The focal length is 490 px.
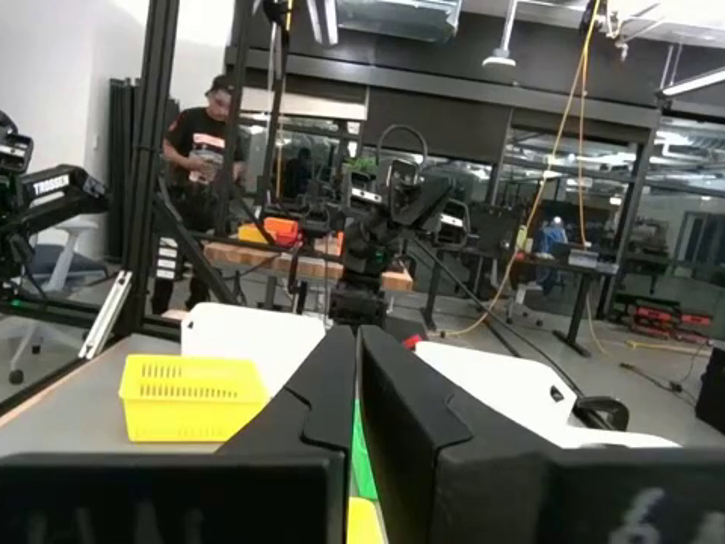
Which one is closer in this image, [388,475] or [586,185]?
[388,475]

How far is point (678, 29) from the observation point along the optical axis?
4.122 meters

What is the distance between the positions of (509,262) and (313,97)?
7.254 ft

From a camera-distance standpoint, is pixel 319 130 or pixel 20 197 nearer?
pixel 20 197

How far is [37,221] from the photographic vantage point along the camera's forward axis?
0.789 m

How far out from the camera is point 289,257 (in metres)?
1.876

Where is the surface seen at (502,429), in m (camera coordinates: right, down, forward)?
(0.018, 0.021, 0.066)

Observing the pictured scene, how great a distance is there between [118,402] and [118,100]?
3872mm

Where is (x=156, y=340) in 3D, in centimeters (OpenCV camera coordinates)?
(-33.2, 11.0, 76.4)

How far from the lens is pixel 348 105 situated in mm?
4343

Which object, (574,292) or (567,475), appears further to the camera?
(574,292)

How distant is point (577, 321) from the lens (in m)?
4.479

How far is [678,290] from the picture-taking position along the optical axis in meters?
4.709

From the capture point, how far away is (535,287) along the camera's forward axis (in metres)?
4.692

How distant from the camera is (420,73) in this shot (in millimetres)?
4338

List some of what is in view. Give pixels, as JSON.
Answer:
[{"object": "yellow basket", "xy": [189, 396]}]

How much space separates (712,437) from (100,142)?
4533 millimetres

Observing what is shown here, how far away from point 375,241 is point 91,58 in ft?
12.330
